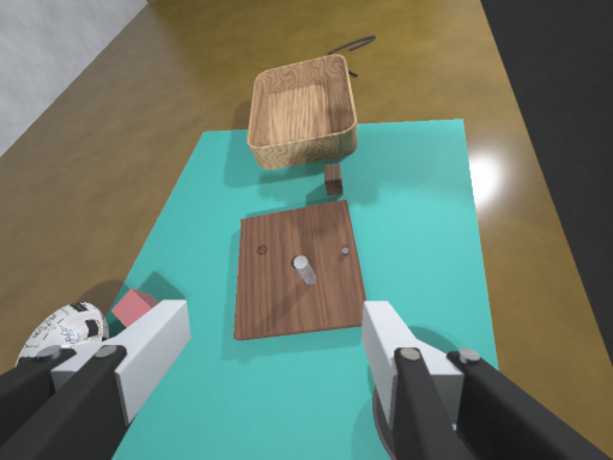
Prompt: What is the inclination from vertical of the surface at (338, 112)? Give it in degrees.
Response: 90

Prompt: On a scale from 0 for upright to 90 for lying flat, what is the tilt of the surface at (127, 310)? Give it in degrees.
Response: 90

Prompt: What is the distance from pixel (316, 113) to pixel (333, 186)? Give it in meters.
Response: 0.166

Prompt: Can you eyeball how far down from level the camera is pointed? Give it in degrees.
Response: 58

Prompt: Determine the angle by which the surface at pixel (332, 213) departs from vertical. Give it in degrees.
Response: 90

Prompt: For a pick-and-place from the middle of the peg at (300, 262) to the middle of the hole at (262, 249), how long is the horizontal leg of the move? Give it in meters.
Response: 0.066

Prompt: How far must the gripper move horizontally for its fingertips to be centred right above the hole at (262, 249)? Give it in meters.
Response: 0.125

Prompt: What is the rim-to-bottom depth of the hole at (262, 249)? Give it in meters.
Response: 0.005

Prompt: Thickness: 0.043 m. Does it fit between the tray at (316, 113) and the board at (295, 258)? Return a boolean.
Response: True

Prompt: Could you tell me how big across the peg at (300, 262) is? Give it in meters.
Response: 0.012

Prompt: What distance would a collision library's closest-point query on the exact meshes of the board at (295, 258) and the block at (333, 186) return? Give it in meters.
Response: 0.018

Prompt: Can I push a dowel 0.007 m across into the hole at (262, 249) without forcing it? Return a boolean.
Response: True

